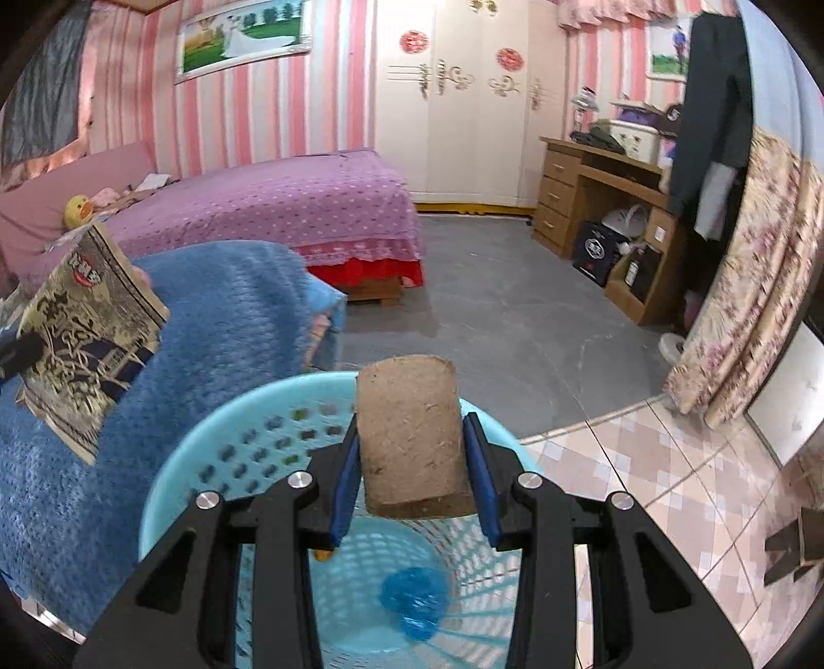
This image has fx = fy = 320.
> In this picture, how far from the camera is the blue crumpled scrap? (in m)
0.248
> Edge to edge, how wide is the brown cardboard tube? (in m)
0.035
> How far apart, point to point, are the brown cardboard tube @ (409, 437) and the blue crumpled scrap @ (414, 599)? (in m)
0.285
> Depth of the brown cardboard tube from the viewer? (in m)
0.099
